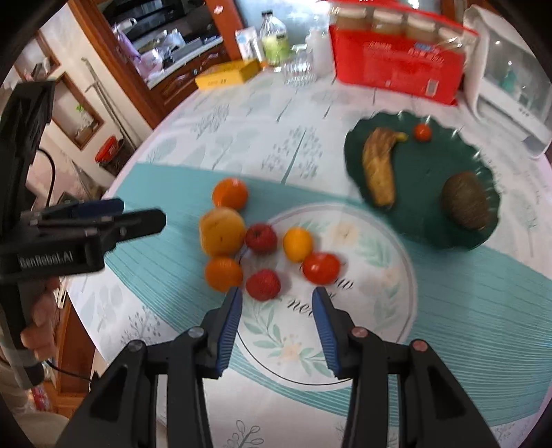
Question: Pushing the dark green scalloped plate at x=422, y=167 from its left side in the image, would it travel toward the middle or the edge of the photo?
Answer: The edge.

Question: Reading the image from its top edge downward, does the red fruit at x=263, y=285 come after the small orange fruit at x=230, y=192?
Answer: Yes.

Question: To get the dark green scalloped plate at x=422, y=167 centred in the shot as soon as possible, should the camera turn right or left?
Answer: Right.

